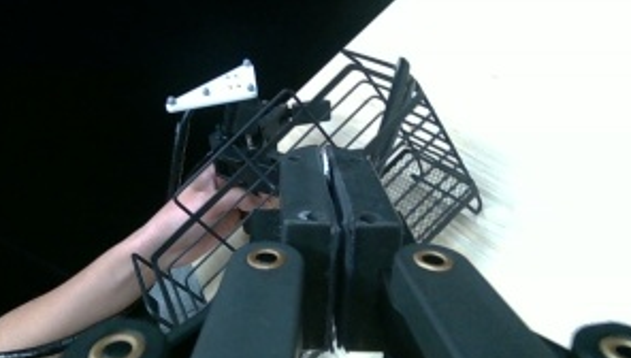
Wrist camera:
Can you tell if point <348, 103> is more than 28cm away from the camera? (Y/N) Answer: Y
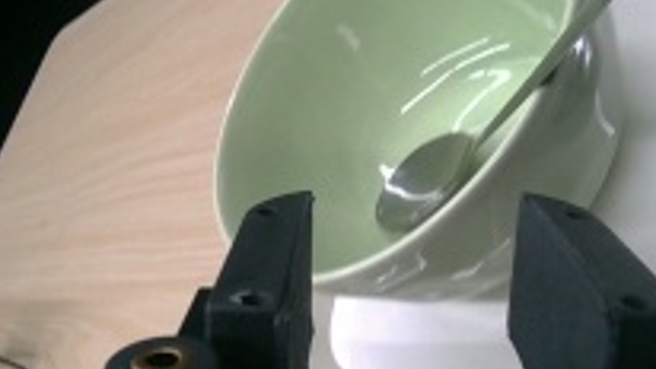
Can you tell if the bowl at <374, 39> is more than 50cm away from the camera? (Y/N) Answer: N
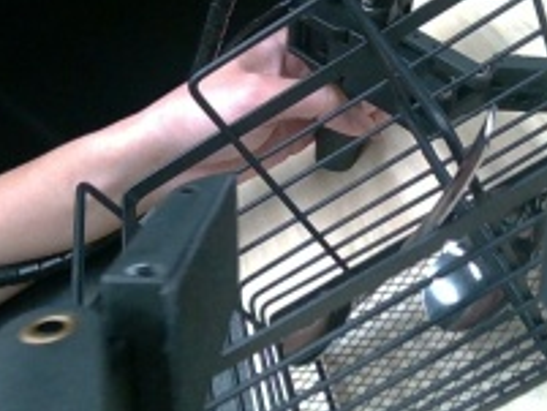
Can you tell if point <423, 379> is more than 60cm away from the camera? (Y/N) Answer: N
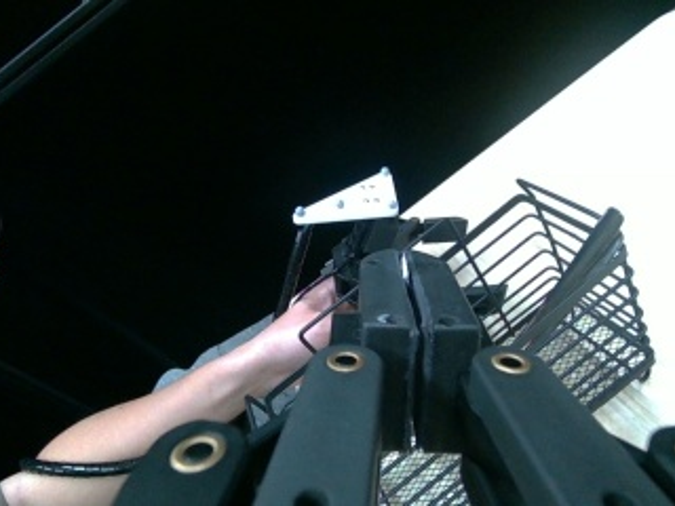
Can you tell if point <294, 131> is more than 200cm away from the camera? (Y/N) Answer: N
